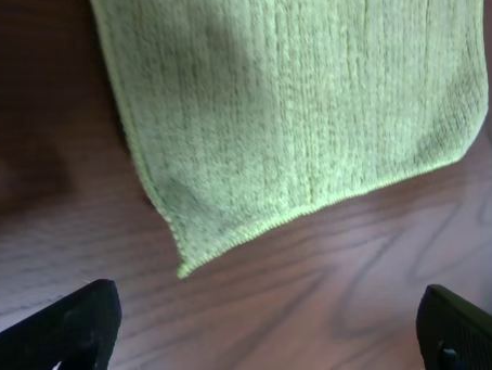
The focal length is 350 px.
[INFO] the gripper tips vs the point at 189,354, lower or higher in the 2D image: Higher
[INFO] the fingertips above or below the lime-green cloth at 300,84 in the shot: Below
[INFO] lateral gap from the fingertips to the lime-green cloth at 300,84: Right 1.8 cm
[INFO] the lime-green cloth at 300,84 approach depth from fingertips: 10.8 cm
